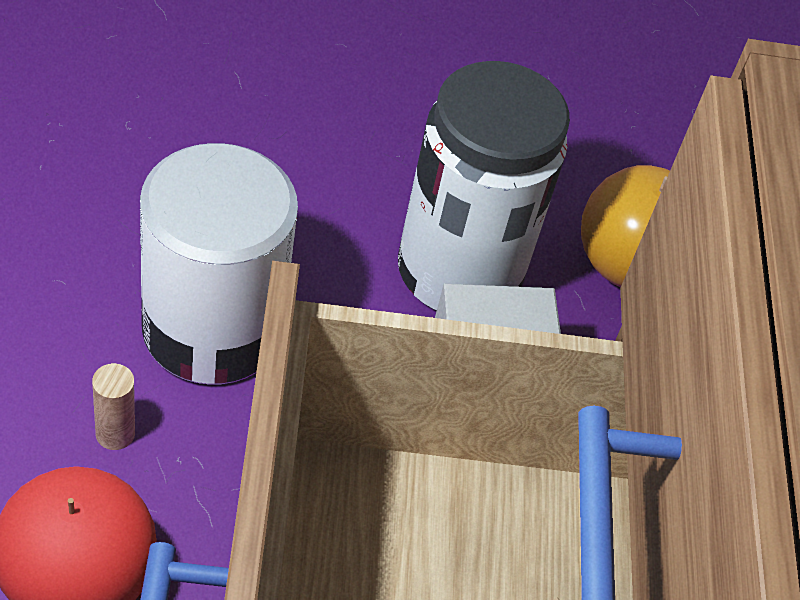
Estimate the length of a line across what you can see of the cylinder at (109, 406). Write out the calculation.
Physical span ≈ 1.9 cm
Edge pixels: (94, 407), (134, 406)
Span in pixels = √((134 - 94)² + (407 - 406)²) = 40 px
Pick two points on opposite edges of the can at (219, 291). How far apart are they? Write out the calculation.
Physical span ≈ 12.5 cm
Edge pixels: (219, 143), (219, 383)
Span in pixels = 383 - 143 = 240 px
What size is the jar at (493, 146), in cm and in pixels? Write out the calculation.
Physical span ≈ 11.8 cm
Edge pixels: (464, 283), (512, 63)
Span in pixels = √((512 - 464)² + (283 - 63)²) = 225 px
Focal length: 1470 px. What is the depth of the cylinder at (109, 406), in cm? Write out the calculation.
Depth = focal length × physical span / span in pixels = 1470 × 1.9 / 40 = 69.8 cm
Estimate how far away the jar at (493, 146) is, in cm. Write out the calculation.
Depth = focal length × physical span / span in pixels = 1470 × 11.8 / 225 = 77.1 cm
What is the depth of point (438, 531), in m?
0.714
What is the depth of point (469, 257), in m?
0.757
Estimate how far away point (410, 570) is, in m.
0.700
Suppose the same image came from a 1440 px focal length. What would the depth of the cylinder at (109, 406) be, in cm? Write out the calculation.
Depth = focal length × physical span / span in pixels = 1440 × 1.9 / 40 = 68.4 cm
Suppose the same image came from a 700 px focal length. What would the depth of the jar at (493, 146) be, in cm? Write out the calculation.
Depth = focal length × physical span / span in pixels = 700 × 11.8 / 225 = 36.7 cm
